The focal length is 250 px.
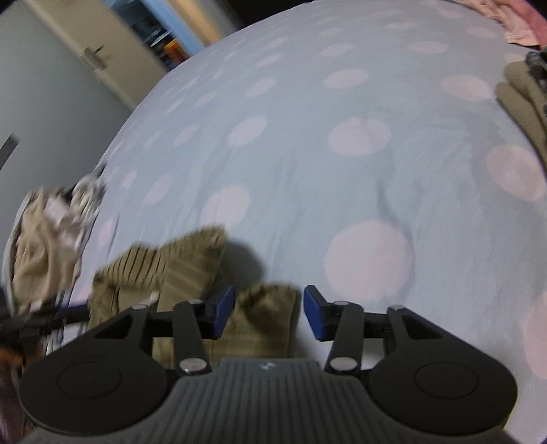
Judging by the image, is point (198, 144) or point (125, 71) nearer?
point (198, 144)

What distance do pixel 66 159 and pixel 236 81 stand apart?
1.410m

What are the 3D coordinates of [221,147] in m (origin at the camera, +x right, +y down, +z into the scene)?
(-0.079, -0.122, 0.358)

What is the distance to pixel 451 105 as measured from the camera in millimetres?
208

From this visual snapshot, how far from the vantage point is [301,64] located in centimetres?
40.4

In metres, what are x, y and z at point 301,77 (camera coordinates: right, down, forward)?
(0.046, -0.258, 0.372)

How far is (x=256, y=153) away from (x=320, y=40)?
37.3 centimetres

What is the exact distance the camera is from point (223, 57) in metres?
0.717

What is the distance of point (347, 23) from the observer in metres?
0.457

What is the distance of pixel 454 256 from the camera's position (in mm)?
147

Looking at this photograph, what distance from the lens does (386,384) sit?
47 mm

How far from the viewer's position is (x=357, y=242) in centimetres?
19.0

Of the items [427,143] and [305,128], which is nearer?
[427,143]

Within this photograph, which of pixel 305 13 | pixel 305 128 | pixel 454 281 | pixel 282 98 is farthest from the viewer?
pixel 305 13

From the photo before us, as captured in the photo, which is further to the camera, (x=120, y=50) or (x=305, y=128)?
(x=120, y=50)

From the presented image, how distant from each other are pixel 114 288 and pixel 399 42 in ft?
1.949

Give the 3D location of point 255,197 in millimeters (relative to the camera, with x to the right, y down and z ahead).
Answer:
(-20, -35, 268)

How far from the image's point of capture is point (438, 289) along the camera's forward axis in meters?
0.143

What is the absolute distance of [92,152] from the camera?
135.3cm

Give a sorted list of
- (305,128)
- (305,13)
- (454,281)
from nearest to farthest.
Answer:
(454,281)
(305,128)
(305,13)

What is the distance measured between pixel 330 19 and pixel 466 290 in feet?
2.428

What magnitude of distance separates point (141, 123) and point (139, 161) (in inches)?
13.15

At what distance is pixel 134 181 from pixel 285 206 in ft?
1.285
